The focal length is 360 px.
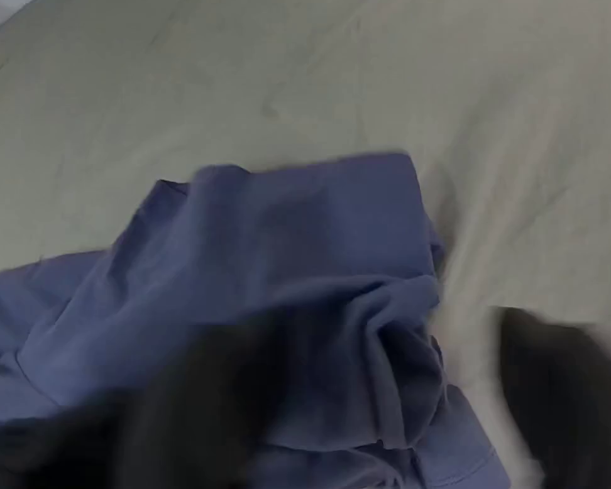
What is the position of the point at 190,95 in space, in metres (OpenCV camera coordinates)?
(-0.091, -0.107, 0.249)

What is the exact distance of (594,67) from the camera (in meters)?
0.176

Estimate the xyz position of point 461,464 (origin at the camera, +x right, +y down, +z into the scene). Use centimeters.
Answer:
(6.9, 11.7, 15.1)

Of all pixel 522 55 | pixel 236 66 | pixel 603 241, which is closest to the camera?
pixel 603 241

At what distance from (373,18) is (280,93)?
0.105m

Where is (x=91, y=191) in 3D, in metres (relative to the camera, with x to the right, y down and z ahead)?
(-0.158, -0.029, 0.234)

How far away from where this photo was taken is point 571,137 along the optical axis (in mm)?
165

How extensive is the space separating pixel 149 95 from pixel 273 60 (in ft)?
0.356

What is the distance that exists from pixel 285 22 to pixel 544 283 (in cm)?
27.3

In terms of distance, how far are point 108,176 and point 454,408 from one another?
26.0cm

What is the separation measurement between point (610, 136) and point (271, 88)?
23.1cm

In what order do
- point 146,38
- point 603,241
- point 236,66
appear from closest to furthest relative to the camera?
point 603,241, point 236,66, point 146,38

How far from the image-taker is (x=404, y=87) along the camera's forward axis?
0.206 metres

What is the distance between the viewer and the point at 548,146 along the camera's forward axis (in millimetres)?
167

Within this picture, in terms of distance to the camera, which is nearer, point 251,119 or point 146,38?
point 251,119

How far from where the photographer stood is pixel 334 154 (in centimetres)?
19.8

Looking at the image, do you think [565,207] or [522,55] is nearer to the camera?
[565,207]

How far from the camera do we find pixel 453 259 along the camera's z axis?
0.529 feet

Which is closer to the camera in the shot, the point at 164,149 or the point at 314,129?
the point at 314,129

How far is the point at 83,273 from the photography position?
0.252m

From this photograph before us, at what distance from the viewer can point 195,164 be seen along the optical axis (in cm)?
21.9

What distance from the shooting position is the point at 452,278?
0.520 ft

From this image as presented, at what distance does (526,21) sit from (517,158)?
147mm
